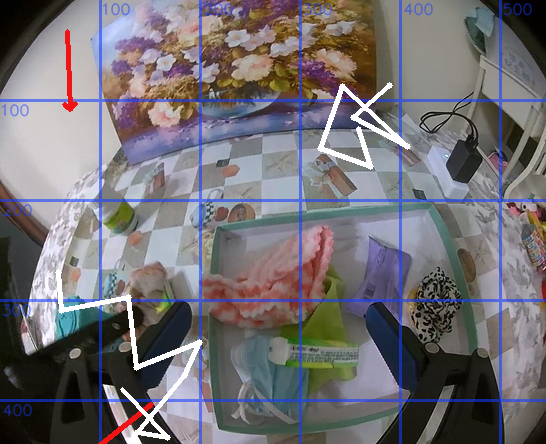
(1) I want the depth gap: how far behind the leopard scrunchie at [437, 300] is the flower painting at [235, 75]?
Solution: Around 147 millimetres.
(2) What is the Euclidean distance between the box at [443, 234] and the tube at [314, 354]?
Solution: Around 227 millimetres.
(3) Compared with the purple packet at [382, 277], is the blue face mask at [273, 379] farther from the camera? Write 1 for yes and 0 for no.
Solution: 0
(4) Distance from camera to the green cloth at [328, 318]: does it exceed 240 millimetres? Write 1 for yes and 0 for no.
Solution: 0
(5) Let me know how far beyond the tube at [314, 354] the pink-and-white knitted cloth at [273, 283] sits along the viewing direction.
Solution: Around 54 millimetres.
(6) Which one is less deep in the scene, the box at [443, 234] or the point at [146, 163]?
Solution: The box at [443, 234].
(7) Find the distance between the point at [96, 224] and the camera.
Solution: Around 335 millimetres.
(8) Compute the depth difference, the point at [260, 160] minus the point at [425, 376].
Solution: Around 299 millimetres.
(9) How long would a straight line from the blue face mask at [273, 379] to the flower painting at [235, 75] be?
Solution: Around 465 millimetres.
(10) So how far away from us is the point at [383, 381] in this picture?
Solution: Around 164 millimetres.
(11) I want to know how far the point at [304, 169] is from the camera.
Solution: Around 321 millimetres.
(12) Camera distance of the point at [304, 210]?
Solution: Around 284 millimetres.
